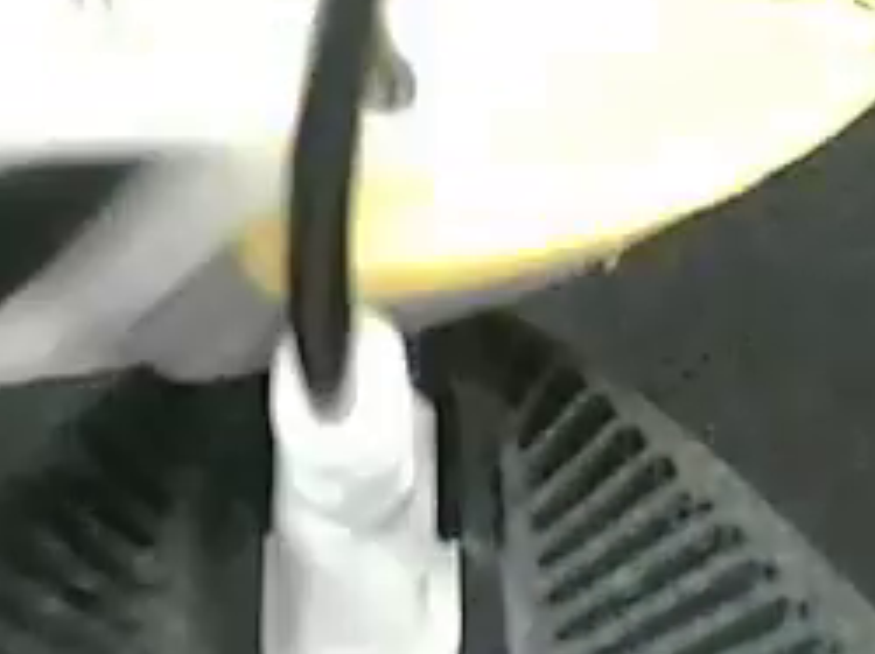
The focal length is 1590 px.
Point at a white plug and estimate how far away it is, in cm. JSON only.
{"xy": [355, 589], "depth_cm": 11.4}
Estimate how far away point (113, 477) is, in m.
0.106
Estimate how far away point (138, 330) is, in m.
0.106
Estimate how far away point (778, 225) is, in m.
0.239
